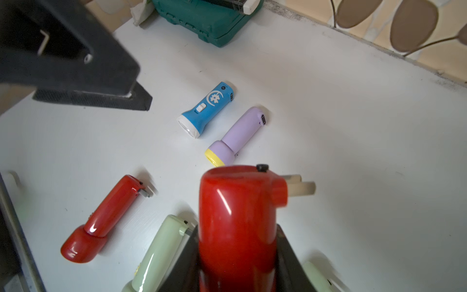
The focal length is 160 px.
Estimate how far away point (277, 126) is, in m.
0.307
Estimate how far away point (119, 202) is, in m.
0.261
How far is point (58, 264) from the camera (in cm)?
26.5
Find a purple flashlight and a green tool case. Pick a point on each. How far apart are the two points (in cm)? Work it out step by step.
Purple flashlight: pixel (221, 152), depth ≈ 26.1 cm
Green tool case: pixel (214, 21), depth ≈ 35.8 cm
Difference in the image plane ≈ 26.3 cm
Depth difference = 35.8 − 26.1 = 9.7 cm
Total distance = √(difference in the image plane² + depth difference²) = √(26.3² + 9.7²) = 28.0 cm
